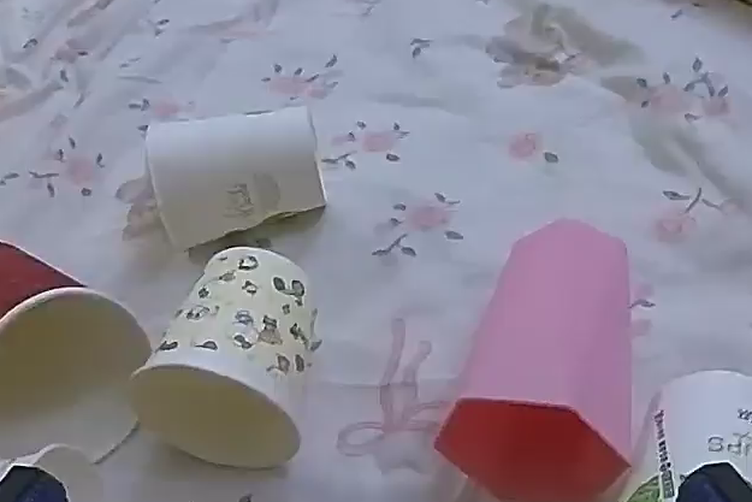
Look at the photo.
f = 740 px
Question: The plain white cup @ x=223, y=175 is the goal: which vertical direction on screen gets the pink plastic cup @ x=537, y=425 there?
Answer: up

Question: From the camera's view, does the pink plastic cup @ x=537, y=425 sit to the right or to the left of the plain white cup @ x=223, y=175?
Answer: right

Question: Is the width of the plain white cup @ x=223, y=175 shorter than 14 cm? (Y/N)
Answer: Y

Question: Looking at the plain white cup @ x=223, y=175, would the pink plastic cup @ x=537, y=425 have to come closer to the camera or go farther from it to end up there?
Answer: farther

